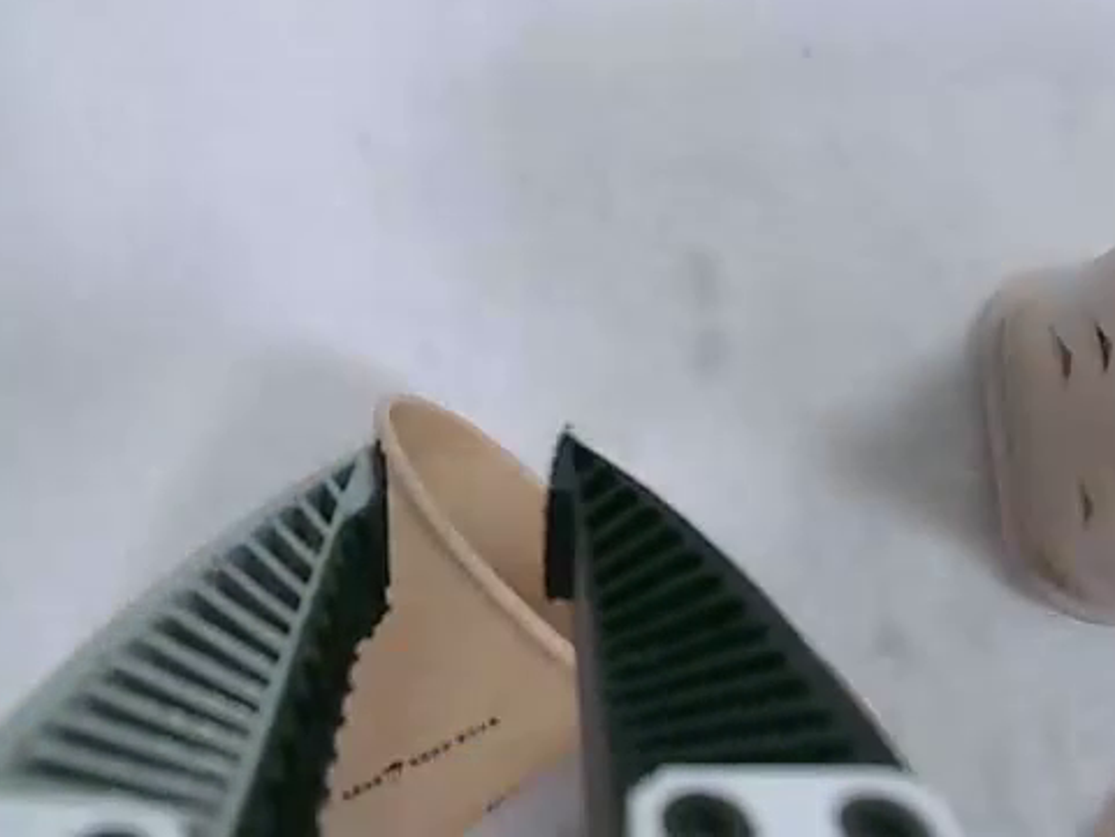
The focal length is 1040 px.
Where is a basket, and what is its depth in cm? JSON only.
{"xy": [1095, 420], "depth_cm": 18.6}
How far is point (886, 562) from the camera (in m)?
0.225
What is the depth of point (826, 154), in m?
0.237
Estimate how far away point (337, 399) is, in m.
0.246
